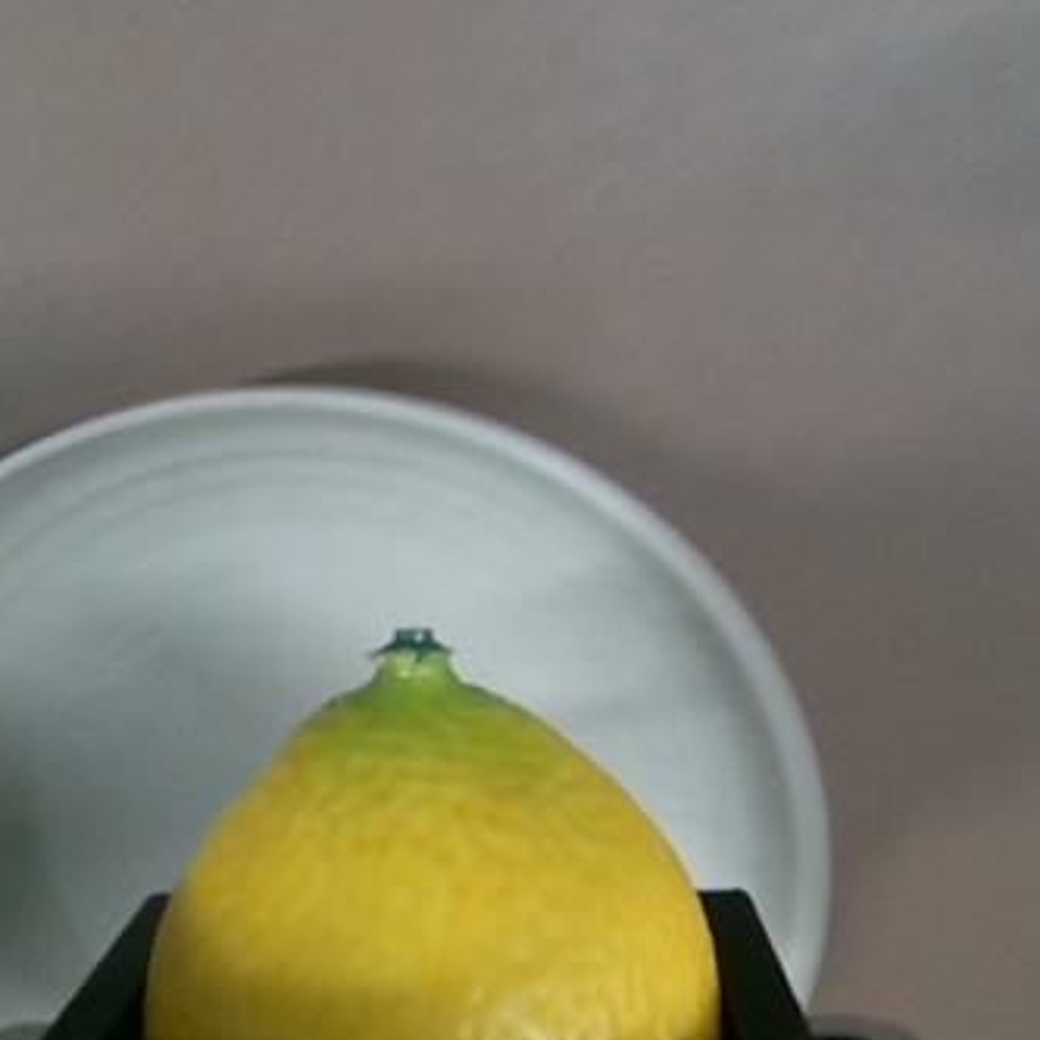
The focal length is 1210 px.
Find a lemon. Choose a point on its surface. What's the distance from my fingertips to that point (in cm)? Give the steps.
Where the fingertips would meet: at (449, 932), depth ≈ 16.4 cm
Lemon: at (432, 938), depth ≈ 10.9 cm
Forward = object depth - fingertip depth = 10.9 - 16.4 = -5.5 cm
Right of the fingertips ≈ 0.2 cm
Down from the fingertips ≈ -2.0 cm
Straight-line distance = √(forward² + right² + down²) = √((-5.5)² + 0.2² + (-2.0)²) = 5.9 cm
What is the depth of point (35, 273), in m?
0.217
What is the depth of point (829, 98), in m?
0.217
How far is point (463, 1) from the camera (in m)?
0.210
